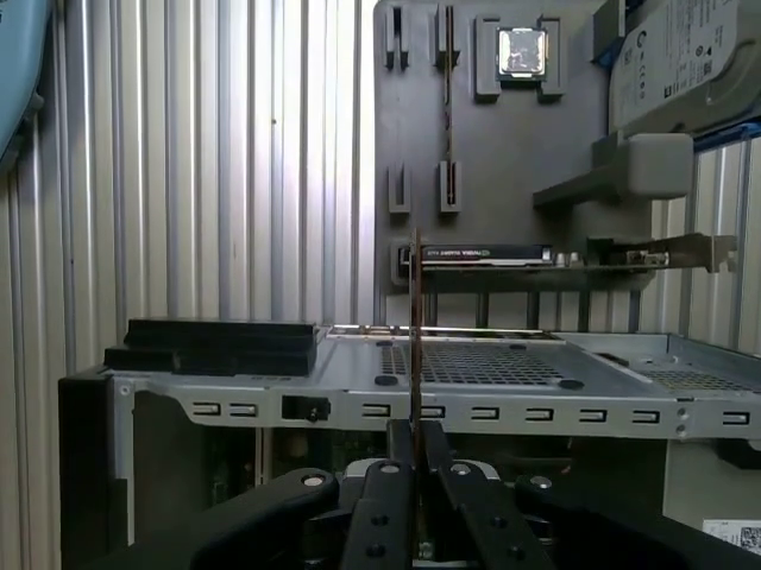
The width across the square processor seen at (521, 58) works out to 0.034 m.
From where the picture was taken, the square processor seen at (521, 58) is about 0.327 m away.
